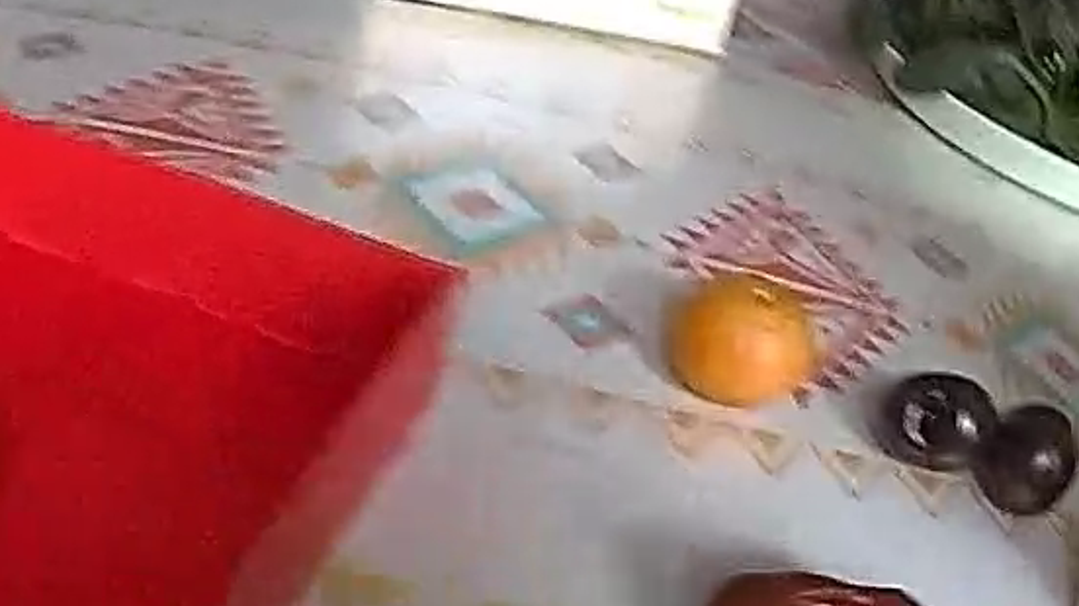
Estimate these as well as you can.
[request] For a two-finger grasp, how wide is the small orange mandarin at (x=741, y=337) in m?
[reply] 0.034
